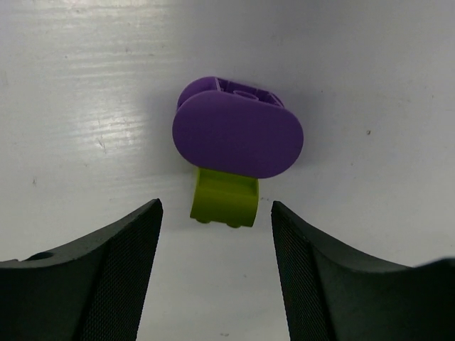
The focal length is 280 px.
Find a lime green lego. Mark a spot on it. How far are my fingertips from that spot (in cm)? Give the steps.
Where the fingertips would meet: at (215, 205), depth ≈ 14.9 cm
Lime green lego: at (225, 199), depth ≈ 13.4 cm
Forward = object depth - fingertip depth = 13.4 - 14.9 = -1.5 cm
Right of the fingertips ≈ 0.5 cm
Down from the fingertips ≈ -0.5 cm
Total distance = √(forward² + right² + down²) = √((-1.5)² + 0.5² + (-0.5)²) = 1.7 cm
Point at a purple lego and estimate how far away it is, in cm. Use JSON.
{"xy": [238, 133], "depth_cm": 12.7}
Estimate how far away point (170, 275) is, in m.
0.217
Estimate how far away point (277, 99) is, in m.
0.153
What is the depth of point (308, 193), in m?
0.187
